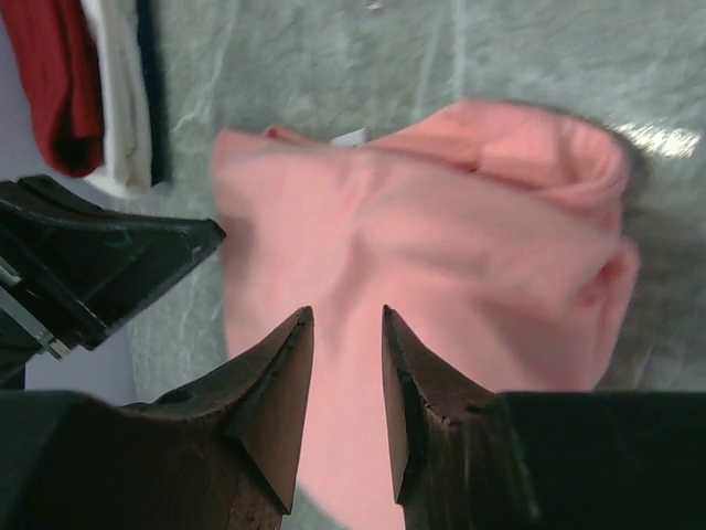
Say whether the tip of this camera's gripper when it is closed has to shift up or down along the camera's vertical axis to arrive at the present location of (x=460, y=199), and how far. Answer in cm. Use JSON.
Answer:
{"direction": "up", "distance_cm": 4.1}

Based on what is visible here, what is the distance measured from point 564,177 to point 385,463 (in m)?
0.153

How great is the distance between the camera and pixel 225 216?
10.55 inches

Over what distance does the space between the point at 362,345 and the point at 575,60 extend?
144 mm

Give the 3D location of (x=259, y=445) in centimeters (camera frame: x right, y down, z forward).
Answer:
(-1.7, 3.0, 7.2)

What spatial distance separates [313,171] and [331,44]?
7.0 centimetres

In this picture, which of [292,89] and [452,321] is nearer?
[452,321]

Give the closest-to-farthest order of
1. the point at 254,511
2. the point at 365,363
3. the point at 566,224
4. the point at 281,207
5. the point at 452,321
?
the point at 254,511
the point at 566,224
the point at 452,321
the point at 365,363
the point at 281,207

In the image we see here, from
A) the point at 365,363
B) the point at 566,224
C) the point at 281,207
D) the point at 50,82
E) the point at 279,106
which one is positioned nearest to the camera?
the point at 566,224

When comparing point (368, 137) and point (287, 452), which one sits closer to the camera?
point (287, 452)

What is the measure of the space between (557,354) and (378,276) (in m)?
0.077

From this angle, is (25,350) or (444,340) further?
(25,350)

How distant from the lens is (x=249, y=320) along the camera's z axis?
27.9 cm

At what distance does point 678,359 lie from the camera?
136 mm

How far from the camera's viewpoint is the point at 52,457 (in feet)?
0.101

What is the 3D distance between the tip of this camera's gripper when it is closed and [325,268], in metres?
0.066

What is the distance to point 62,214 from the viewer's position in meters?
0.232

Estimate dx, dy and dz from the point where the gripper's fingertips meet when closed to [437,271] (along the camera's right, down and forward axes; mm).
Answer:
(34, -15, 13)

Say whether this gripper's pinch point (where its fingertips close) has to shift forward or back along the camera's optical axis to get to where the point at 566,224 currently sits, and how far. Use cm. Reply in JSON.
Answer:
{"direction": "back", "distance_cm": 1.8}

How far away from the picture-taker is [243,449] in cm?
6.2

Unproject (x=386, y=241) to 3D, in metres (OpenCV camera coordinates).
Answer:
(0.010, -0.009, 0.173)

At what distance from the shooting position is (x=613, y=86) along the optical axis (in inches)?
5.29

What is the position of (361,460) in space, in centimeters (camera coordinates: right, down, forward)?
(0.0, 10.2, 22.1)

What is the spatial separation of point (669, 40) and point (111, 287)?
0.885 ft

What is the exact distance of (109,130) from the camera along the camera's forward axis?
1.204ft

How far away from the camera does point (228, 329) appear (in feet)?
0.983
